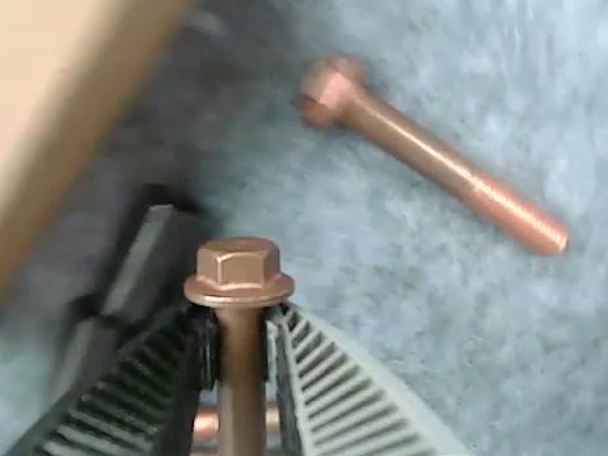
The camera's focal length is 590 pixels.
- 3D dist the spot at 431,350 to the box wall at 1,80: 13.7 centimeters
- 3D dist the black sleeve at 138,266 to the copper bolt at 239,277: 4.5 centimeters
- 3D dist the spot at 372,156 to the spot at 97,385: 9.0 centimeters
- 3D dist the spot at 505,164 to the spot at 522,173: 0.5 centimeters
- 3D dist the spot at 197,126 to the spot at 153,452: 9.2 centimeters
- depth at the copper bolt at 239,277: 11.7 centimeters
